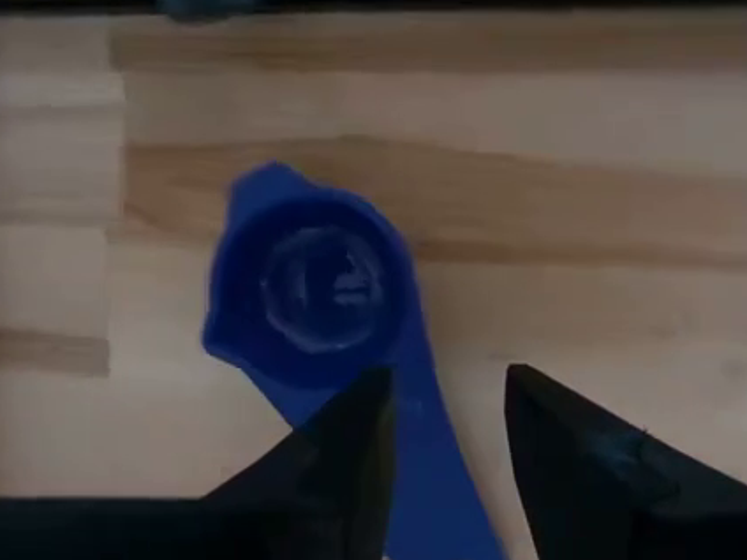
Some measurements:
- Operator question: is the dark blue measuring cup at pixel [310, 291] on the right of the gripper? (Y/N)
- N.
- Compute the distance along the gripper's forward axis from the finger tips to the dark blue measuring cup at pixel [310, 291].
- 54 mm.
